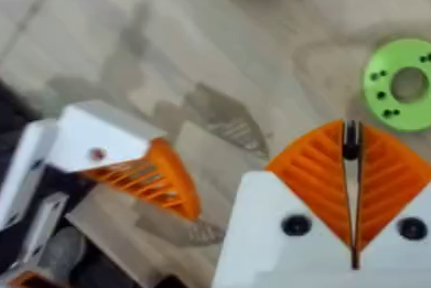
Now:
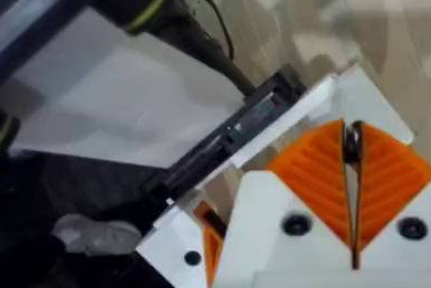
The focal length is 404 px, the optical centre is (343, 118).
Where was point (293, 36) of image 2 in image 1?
[128, 97]
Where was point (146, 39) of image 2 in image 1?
out of view
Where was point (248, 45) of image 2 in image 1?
hidden
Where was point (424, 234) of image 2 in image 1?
on the gripper
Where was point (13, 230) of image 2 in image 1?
out of view
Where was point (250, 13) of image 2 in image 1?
[84, 93]
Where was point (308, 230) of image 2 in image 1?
on the gripper
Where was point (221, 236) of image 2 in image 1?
out of view
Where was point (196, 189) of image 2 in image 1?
[11, 263]
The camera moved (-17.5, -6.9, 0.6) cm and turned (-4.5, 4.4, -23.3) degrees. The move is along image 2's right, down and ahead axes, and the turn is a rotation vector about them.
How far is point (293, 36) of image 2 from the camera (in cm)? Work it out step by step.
Same point in image 1: (128, 97)
Lens distortion: small
Without the rotation = (128, 97) rotated by (4.5, -4.4, 23.3) degrees = (118, -31)
Parallax in x = 118 - 293 = -175 px
Pixels from centre = 118 - 343 = -225 px
Depth = (focal length * move right - pixels from centre * move ahead) / parallax = (404 * (-17.5) - (-225) * 0.6) / (-175) = (-7070 - (-135)) / (-175) = -6935 / (-175) = 39.6 cm
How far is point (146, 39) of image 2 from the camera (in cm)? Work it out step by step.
Same point in image 1: out of view, so can't triangulate
Depth: about 15.6 cm
